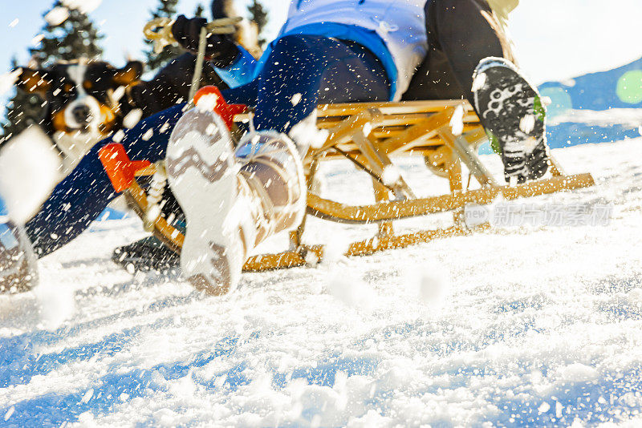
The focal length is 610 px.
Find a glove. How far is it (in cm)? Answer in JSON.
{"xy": [214, 42], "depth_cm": 128.4}
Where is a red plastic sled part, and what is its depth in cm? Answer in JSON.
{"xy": [221, 105], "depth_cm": 113.3}
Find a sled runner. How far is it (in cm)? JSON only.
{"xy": [369, 156], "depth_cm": 137.5}
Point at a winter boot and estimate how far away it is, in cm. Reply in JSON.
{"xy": [229, 195], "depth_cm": 80.4}
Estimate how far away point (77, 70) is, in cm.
156.4
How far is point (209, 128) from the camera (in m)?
0.835
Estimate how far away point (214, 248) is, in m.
0.822
